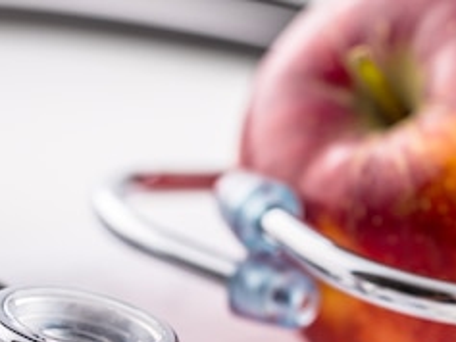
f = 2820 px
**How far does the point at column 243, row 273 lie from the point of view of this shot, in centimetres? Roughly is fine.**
Maybe 43 cm.

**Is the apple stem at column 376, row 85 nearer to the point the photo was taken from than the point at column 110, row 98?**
yes

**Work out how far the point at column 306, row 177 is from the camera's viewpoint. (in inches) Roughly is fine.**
I'd say 17 in.

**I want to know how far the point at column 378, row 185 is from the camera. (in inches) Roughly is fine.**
The camera is 16 in from the point at column 378, row 185.

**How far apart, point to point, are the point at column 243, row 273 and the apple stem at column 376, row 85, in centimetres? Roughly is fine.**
~3 cm

